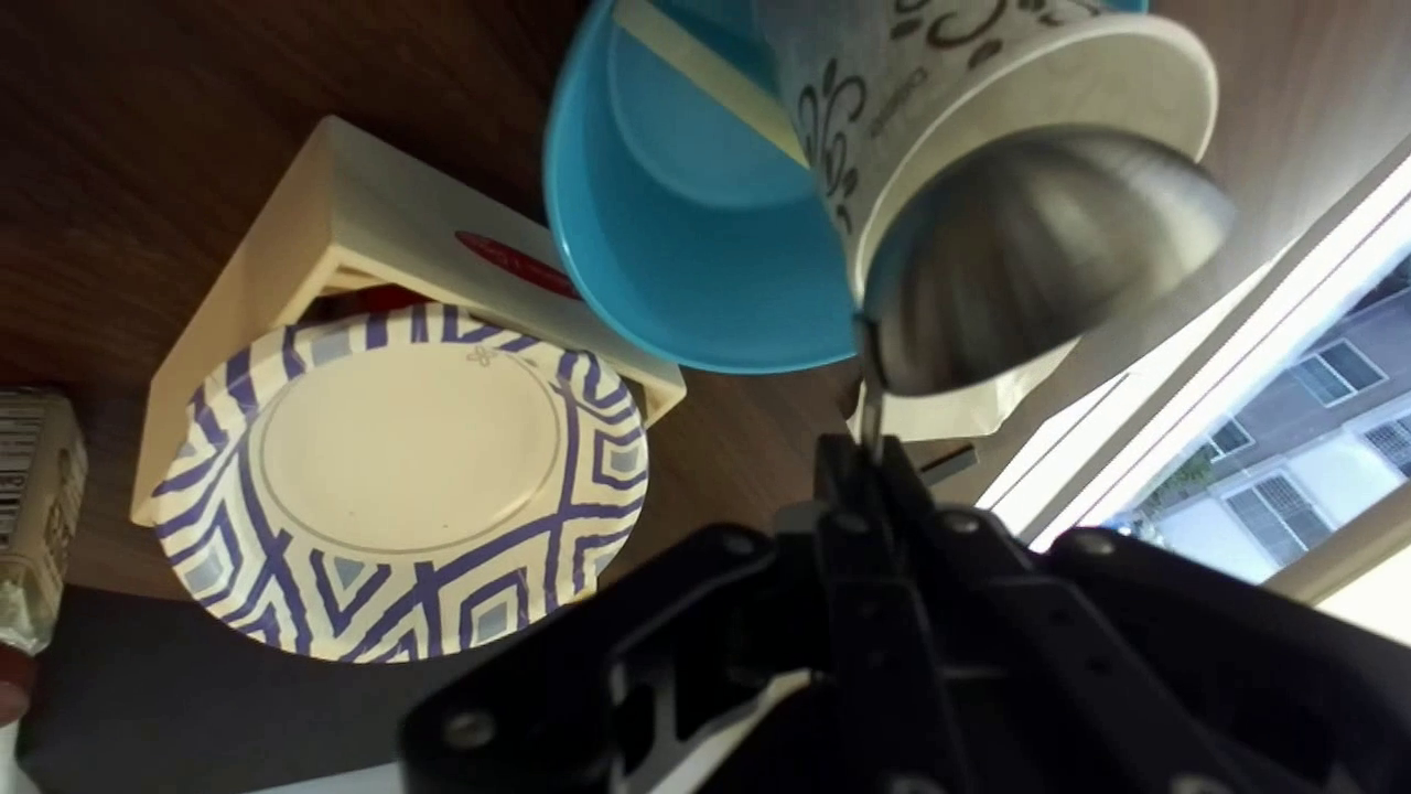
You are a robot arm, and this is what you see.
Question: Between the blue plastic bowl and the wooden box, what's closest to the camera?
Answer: The wooden box, by the look of it.

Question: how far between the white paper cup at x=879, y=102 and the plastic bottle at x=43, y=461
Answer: It's about 283 mm.

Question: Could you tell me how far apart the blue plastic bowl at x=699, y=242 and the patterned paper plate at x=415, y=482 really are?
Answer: Looks like 133 mm.

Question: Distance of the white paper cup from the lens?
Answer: About 174 mm.

